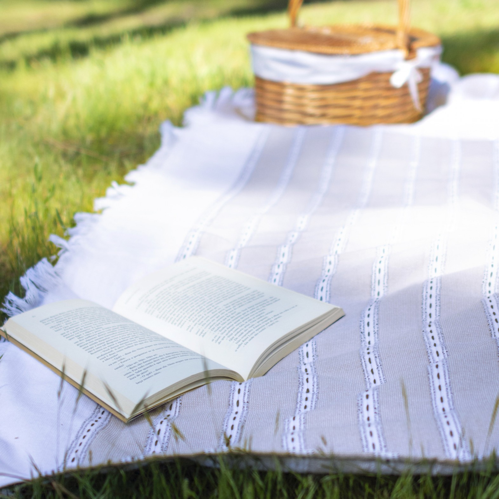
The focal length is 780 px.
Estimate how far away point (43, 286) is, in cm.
106.0
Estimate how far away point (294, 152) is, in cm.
137.7
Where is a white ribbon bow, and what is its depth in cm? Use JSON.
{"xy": [409, 78], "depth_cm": 142.7}
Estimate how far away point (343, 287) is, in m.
1.04
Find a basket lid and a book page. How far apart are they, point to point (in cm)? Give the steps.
Basket lid: pixel (342, 39), depth ≈ 144.6 cm
Book page: pixel (218, 311), depth ≈ 98.8 cm
Difference across the image ≈ 51.1 cm
Depth difference = 144.6 − 98.8 = 45.8 cm
Distance = √(difference across the image² + depth difference²) = √(51.1² + 45.8²) = 68.6 cm
